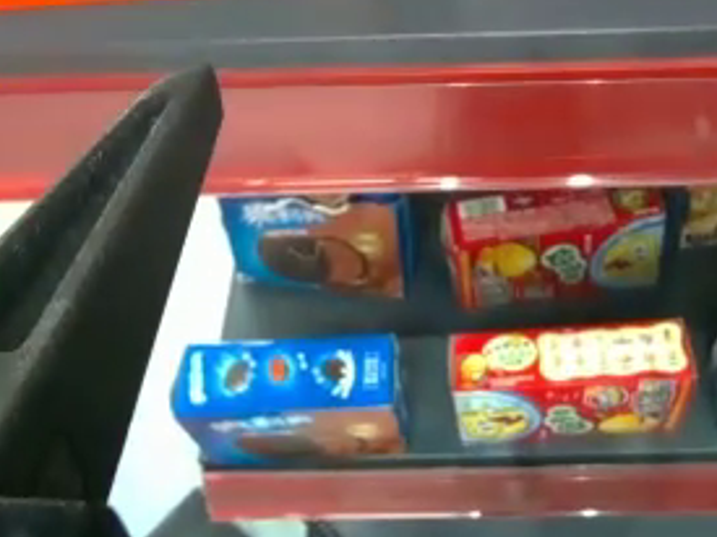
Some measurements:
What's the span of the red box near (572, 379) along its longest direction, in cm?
I'd put the red box near (572, 379) at 14.3 cm.
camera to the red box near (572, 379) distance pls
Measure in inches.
The red box near (572, 379) sits about 20.1 in away.
